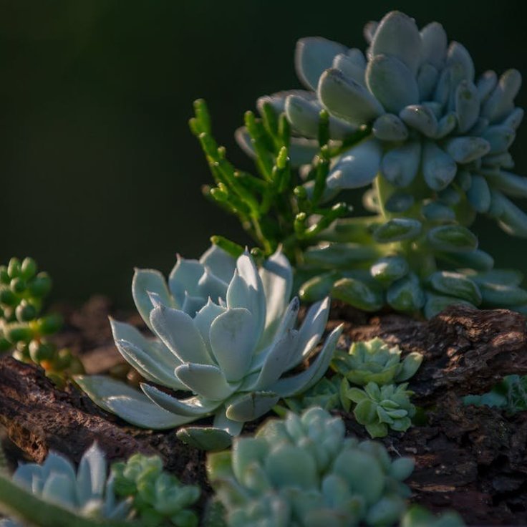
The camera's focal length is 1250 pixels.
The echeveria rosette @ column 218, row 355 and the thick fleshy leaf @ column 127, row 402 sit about 41 mm from each other.
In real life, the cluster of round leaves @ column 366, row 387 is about 53 mm long.
